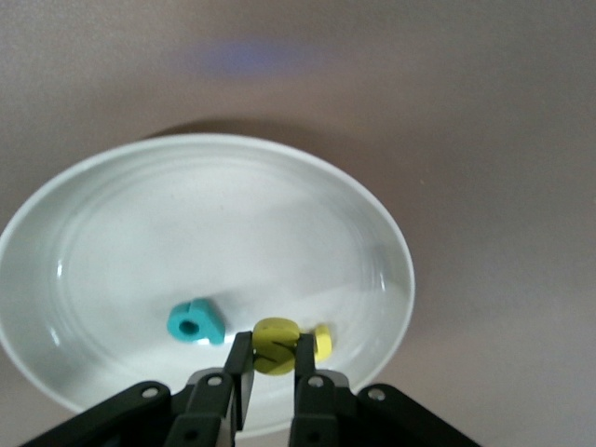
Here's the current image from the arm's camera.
(1) Which sits further from the lens, pixel (215, 77) or pixel (487, 322)? Use a full sentence.
Solution: In terms of distance to the camera, between pixel (487, 322) and pixel (215, 77) the larger belongs to pixel (487, 322).
(2) Guess how far the yellow letter at (273, 346) is from the lens. Use a full sentence.
Solution: From where the picture was taken, the yellow letter at (273, 346) is about 15 cm away.
(3) Checking: how far is the beige plate at (112, 233) from my camera right now? Use a full sentence.
Solution: The estimated depth of the beige plate at (112, 233) from the camera is 17 cm.
(4) Depth to pixel (13, 260), please. Tell me briefly.
Solution: The range from the camera to pixel (13, 260) is 15 cm.
(5) Find the real distance, not the image one, between the beige plate at (112, 233) and the yellow letter at (273, 346). Use a full sentence.
Solution: The beige plate at (112, 233) and the yellow letter at (273, 346) sit about 9 cm from each other.
(6) Along the viewing direction, how far away is pixel (381, 156)? Tell me briefly.
Solution: The z-distance from the camera to pixel (381, 156) is 17 cm.
